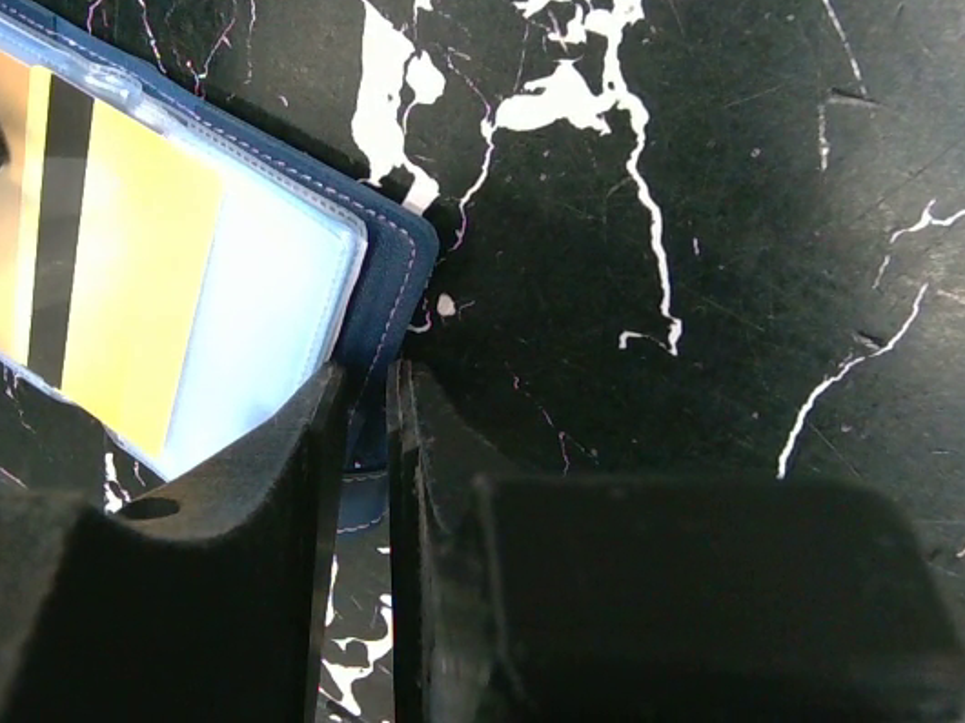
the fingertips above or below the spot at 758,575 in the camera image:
Above.
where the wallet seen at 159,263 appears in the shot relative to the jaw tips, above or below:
Above.
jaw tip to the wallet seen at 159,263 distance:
53 mm.
